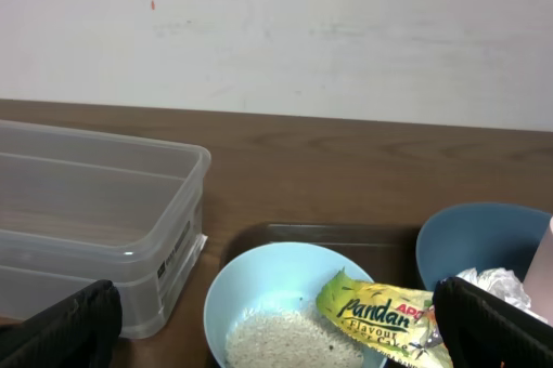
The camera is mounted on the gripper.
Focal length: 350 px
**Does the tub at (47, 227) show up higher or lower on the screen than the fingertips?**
Higher.

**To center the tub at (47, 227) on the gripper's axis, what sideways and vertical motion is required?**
22.7cm to the left, then 12.9cm down.

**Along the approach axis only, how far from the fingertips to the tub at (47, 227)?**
Around 21.7cm.

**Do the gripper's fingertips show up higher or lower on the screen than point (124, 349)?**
Higher.

